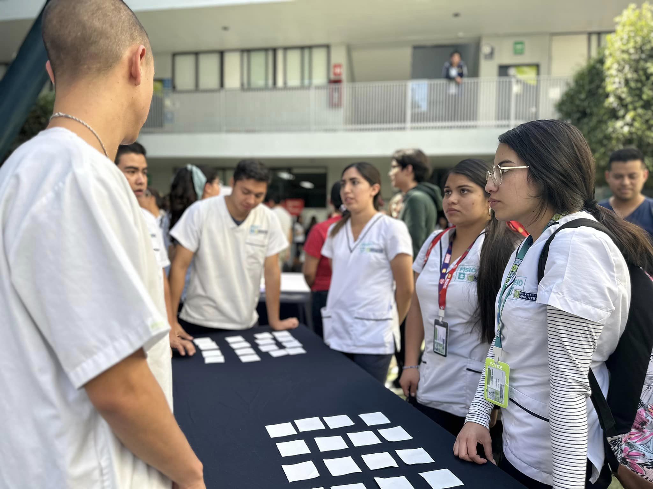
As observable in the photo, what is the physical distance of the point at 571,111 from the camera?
9.11 m

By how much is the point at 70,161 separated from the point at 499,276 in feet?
4.82

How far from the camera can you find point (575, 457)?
1085 millimetres

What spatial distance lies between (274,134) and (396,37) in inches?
153

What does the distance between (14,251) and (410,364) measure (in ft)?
5.92

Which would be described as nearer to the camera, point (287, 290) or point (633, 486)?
point (633, 486)

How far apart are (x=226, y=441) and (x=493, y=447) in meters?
0.94

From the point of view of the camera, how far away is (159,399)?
0.75m

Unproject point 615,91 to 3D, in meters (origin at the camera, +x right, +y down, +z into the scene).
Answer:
(4.93, -2.61, 7.75)

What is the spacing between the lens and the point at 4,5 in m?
9.27

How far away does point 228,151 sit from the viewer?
11.4 m

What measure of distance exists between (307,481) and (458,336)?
2.92 feet

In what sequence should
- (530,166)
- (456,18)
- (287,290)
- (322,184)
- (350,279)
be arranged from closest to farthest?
(530,166) → (350,279) → (287,290) → (456,18) → (322,184)

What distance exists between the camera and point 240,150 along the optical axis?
11.3 meters

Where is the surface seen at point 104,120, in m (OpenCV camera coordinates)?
(-0.40, -0.22, 0.81)

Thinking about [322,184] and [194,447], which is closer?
[194,447]

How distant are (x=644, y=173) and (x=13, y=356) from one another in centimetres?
429

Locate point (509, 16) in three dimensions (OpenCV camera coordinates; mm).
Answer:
(4072, -5070, 10086)

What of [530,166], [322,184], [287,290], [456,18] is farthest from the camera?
[322,184]

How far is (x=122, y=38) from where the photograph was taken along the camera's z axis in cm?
82

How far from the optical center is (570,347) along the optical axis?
109 centimetres

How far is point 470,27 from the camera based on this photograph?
1070 centimetres
